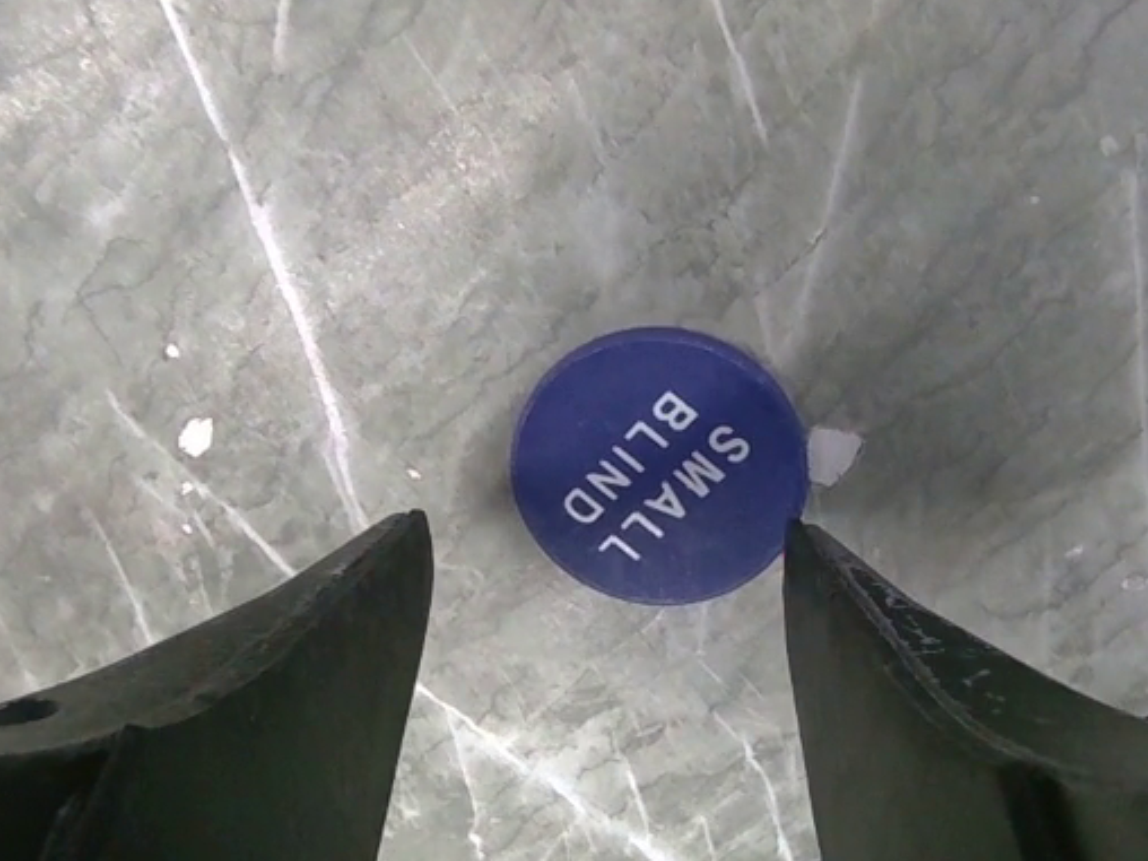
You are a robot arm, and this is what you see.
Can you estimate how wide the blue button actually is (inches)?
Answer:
About 1.8 in
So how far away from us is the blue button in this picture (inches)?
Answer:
About 6.0 in
